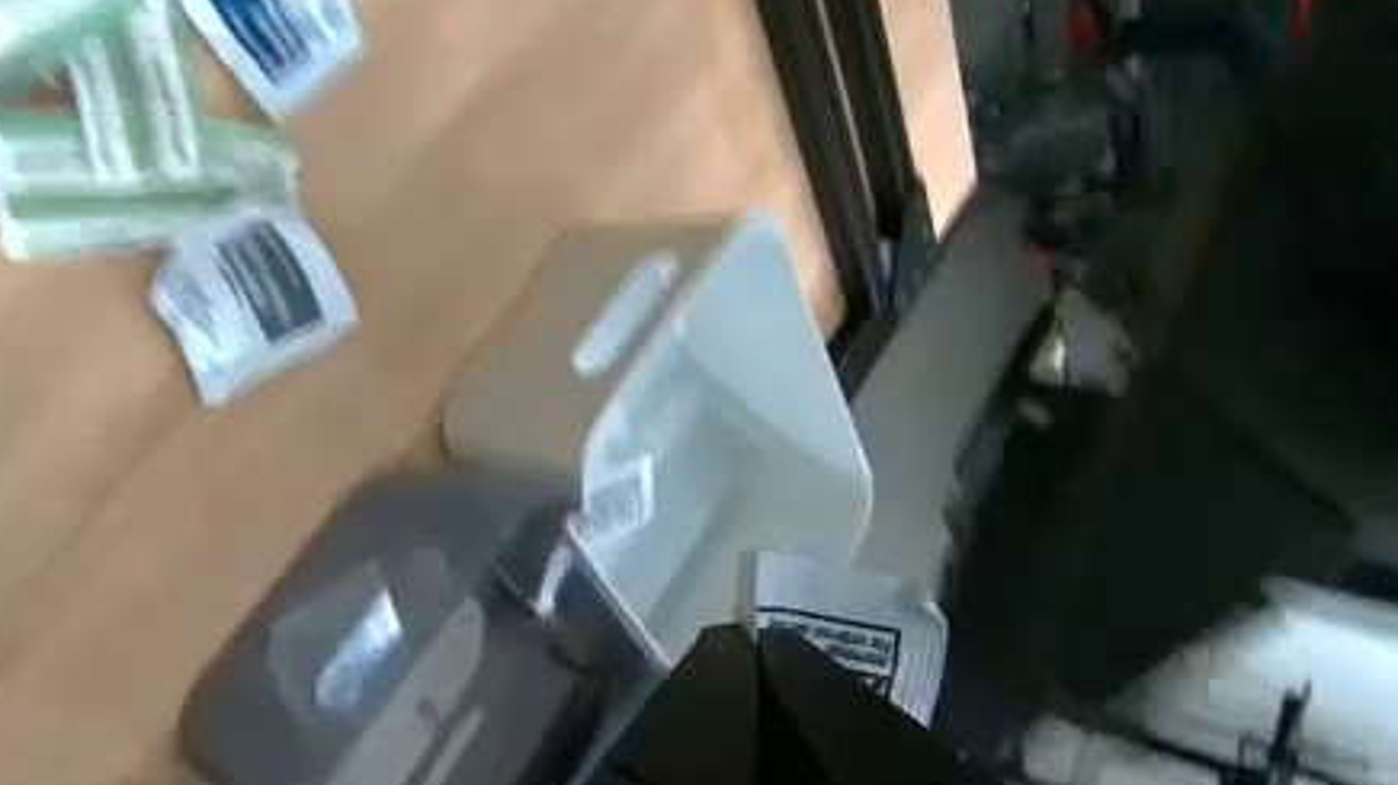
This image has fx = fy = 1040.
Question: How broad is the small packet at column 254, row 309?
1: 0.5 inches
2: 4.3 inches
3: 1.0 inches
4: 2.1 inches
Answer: 4

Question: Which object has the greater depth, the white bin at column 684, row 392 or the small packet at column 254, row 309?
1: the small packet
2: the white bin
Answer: 2

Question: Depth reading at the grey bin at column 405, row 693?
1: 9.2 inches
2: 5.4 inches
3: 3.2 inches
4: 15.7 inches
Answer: 4

